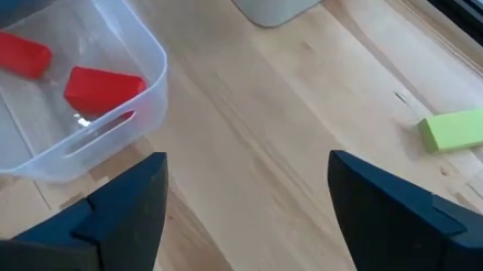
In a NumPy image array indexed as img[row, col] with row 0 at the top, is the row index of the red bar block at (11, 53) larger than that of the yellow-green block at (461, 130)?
no
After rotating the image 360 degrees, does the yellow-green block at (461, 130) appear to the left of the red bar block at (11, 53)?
no
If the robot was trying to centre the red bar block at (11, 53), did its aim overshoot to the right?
yes
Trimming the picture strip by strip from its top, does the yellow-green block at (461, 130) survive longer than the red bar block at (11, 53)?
yes
